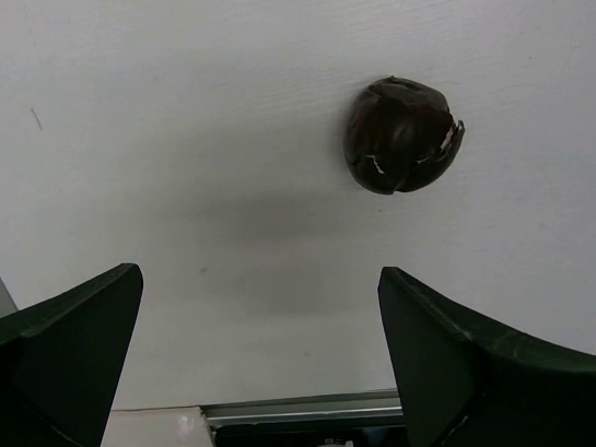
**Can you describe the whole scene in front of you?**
I'm looking at a mostly bare, whitish surface with a few small marks on it. One glossy, dark reddish-brown round item with cracked skin rests toward the upper right, and my two black gripper fingers are spread apart below it. A metallic strip and a dark area show along the bottom edge.

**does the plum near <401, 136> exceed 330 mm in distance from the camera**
No.

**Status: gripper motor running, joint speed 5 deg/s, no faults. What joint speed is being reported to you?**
5 deg/s

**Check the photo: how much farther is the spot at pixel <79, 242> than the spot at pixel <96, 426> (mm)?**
175 mm.

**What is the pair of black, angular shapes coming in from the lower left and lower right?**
Your gripper's fingers

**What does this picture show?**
A dark, rounded object with split skin sits on a pale surface, with two black gripper fingers reaching in from the lower corners.

